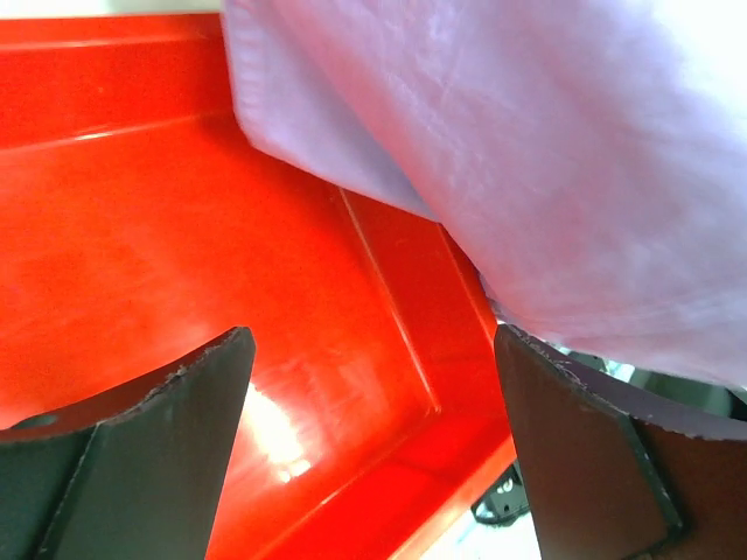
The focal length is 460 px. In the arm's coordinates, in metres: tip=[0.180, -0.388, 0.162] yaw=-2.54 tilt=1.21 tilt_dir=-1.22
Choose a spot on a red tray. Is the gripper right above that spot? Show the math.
Red tray: at (154, 233)
Going straight down, the gripper lands at: (230, 363)
Error right in the image ≈ -0.049 m
Error up in the image ≈ 0.073 m
Image right, in the arm's axes = (cos(yaw), sin(yaw)) = (cos(-2.54), sin(-2.54)) = (-0.824, -0.566)
Image up, in the arm's axes = (-sin(yaw), cos(yaw)) = (0.566, -0.824)
Move = error right × image right + error up × image up = -0.049 × (-0.824, -0.566) + 0.073 × (0.566, -0.824) = (0.082, -0.032) m
Goal = tip + move = (0.180, -0.388) + (0.082, -0.032) = (0.262, -0.420) m
Length of the move = √(0.082² + (-0.032)²) = 0.088 m
Lined up (within 0.02 m)? 0.088 ≥ 0.02, so no
